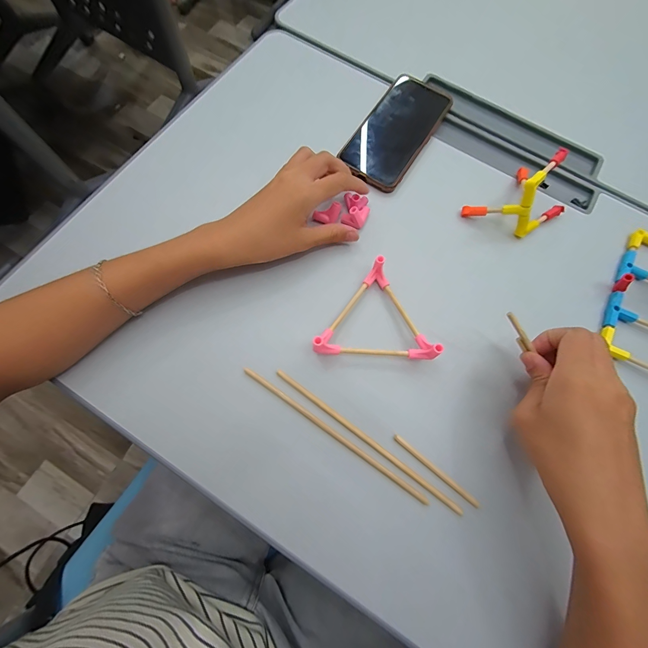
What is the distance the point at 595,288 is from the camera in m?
0.314

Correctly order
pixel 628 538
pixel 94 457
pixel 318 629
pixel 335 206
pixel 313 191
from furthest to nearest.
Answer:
pixel 94 457 > pixel 318 629 > pixel 335 206 > pixel 313 191 > pixel 628 538

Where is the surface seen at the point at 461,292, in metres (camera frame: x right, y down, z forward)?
(0.144, -0.033, 0.310)

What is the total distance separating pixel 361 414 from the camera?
26.6 centimetres

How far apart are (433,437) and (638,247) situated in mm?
309

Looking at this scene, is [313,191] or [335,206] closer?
[313,191]

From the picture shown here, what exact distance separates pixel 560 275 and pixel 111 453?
41.20 inches

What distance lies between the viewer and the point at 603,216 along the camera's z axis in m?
0.340

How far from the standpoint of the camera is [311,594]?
375mm

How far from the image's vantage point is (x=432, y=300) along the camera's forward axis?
0.309 m

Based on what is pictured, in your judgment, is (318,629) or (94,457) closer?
(318,629)

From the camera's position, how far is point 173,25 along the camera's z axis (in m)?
0.863

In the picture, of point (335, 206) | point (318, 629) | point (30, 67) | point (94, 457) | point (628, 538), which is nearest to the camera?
point (628, 538)

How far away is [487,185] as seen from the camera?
1.133 feet

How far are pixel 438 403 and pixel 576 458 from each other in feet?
0.327

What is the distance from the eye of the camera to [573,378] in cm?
20.4

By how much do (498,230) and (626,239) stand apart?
0.142 metres

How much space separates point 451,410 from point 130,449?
88.3cm

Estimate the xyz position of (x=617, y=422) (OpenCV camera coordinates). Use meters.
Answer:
(0.187, 0.063, 0.189)

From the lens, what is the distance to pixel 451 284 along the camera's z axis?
31.4 cm

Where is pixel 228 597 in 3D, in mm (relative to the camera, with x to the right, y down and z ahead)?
(-106, 305, 332)

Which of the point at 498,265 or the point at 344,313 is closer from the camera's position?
the point at 344,313

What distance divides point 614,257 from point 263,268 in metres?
0.380
